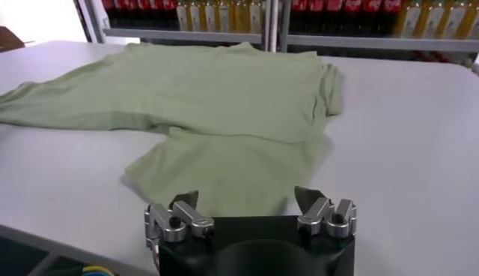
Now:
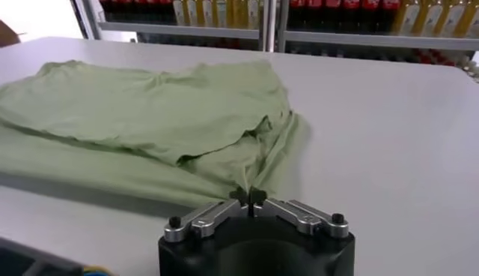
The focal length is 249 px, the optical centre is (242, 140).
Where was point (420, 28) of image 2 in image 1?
[422, 30]
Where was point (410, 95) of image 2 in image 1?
[414, 91]
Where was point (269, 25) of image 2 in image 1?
[271, 29]
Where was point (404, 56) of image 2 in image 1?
[407, 58]
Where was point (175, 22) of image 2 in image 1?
[178, 28]
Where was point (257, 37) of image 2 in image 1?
[259, 41]
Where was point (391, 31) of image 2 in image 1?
[392, 33]
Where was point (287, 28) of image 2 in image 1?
[289, 32]
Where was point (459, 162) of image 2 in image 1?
[467, 153]
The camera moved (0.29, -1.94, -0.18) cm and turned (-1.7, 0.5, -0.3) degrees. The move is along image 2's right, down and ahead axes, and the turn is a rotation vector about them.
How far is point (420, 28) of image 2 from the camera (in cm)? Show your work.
In image 1: (422, 30)
Lens distortion: small
Corrected for the turn = (422, 30) rotated by (1.7, -0.5, 0.3) degrees = (422, 23)
Parallax in y = 23 - 28 = -5 px, too small to triangulate
Depth ≈ 95.6 cm
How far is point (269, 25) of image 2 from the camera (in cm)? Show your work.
In image 1: (271, 29)
Lens distortion: small
Corrected for the turn = (271, 29) rotated by (1.7, -0.5, 0.3) degrees = (270, 20)
Parallax in y = 20 - 25 = -5 px, too small to triangulate
Depth ≈ 99.8 cm
